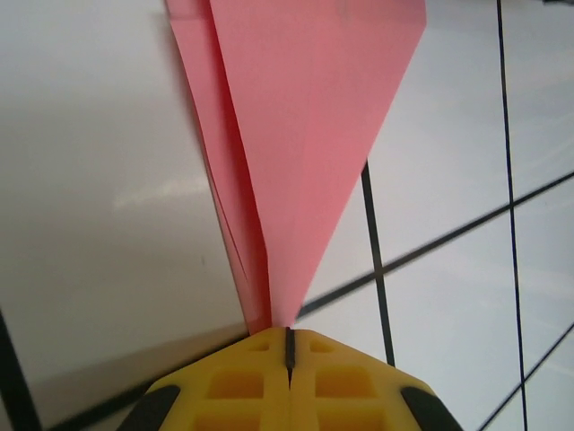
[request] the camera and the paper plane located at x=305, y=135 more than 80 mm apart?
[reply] yes
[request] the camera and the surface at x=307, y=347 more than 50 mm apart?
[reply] yes
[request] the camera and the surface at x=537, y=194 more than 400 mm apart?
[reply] no
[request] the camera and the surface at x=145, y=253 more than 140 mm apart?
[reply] no
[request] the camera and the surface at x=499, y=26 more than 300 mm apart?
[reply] no
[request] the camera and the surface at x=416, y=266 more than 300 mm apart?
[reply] no
